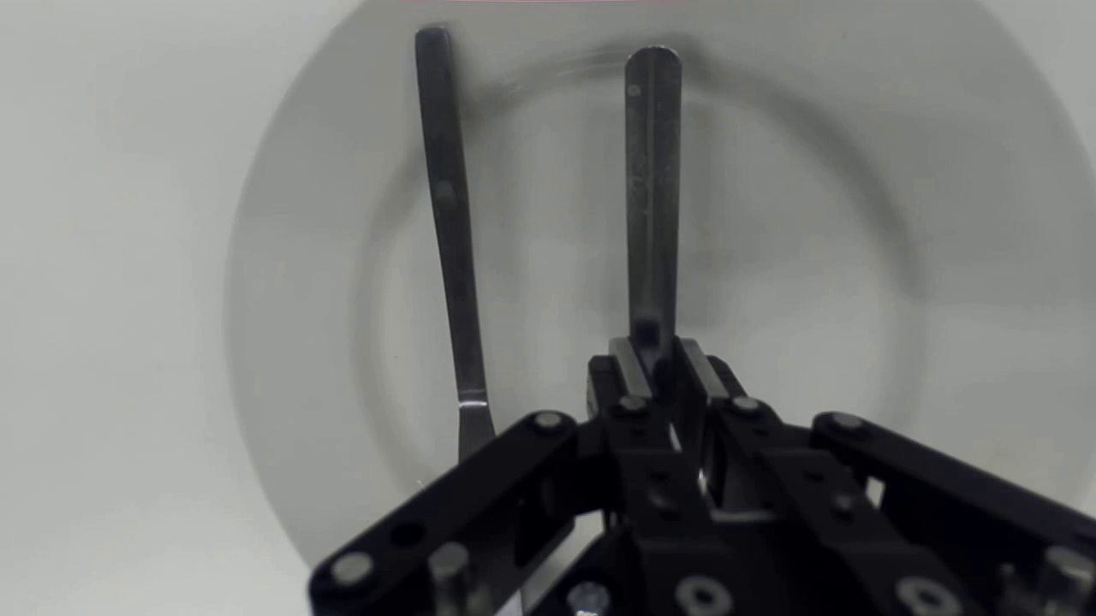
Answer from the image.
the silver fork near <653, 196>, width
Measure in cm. Close to 1.5 cm.
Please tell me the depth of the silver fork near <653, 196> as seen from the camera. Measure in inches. Its depth is about 6.5 in.
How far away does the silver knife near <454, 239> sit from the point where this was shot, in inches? Estimated at 7.0 in.
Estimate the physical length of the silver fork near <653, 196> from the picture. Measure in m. Around 0.090 m, longest side.
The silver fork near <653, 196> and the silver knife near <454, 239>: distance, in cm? approx 6.1 cm
